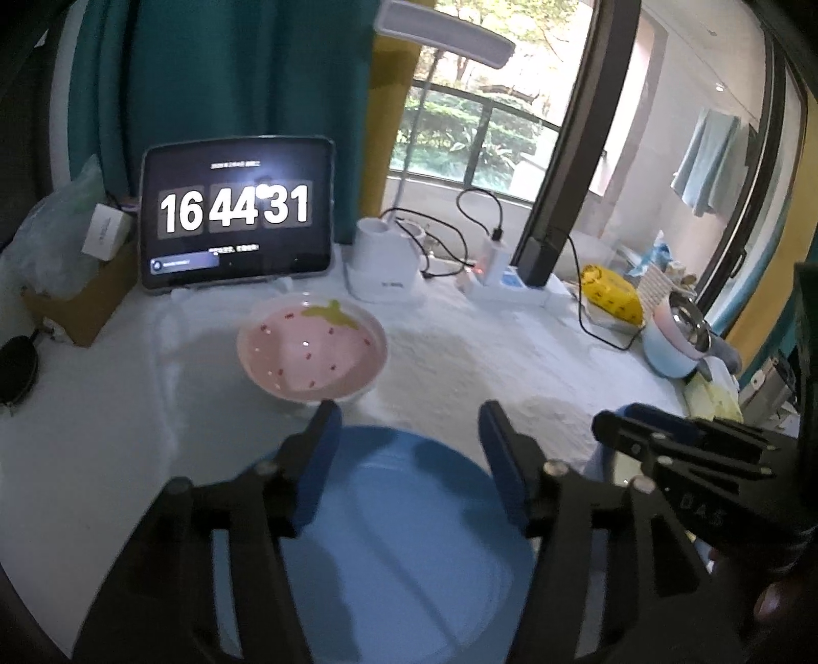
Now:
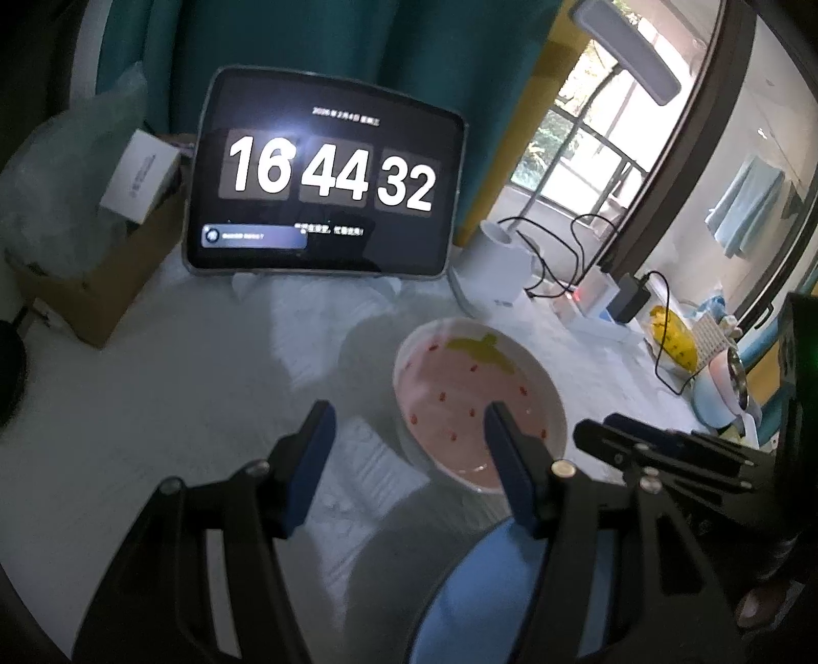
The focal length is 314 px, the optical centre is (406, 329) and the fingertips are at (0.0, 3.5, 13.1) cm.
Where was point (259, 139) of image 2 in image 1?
[178, 195]
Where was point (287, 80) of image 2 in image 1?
[191, 149]
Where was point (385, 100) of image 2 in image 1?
[262, 144]
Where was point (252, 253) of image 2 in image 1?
[184, 274]
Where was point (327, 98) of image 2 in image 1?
[220, 155]
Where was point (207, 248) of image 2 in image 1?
[154, 275]
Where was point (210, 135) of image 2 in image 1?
[147, 196]
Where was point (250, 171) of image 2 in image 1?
[176, 218]
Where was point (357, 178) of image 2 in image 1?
[248, 207]
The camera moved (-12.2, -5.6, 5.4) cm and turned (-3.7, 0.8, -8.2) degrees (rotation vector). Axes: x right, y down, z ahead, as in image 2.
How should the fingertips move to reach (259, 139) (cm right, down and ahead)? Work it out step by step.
Same point in image 1: (178, 195)
Lens distortion: too large to triangulate
Depth by eye ≈ 19.4 cm
Right of the camera ≈ -11.6 cm
Down from the camera ≈ -15.0 cm
From the fingertips = (right, down, depth) - fingertips = (-11.6, -15.0, 19.4) - (0.0, 3.5, 13.1) = (-11.6, -18.5, 6.3) cm
Is that point where the fingertips would close? no
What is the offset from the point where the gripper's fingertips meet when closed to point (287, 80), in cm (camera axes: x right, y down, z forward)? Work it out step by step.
Same point in image 1: (191, 149)
Lens distortion: too large to triangulate
Depth by eye ≈ 18.2 cm
Right of the camera ≈ -9.8 cm
Down from the camera ≈ -20.4 cm
From the fingertips = (right, down, depth) - fingertips = (-9.8, -20.4, 18.2) - (0.0, 3.5, 13.1) = (-9.8, -23.9, 5.1) cm
Is that point where the fingertips would close? no
